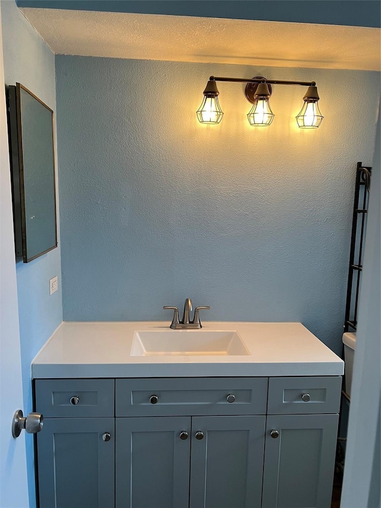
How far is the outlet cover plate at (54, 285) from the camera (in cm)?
203.9
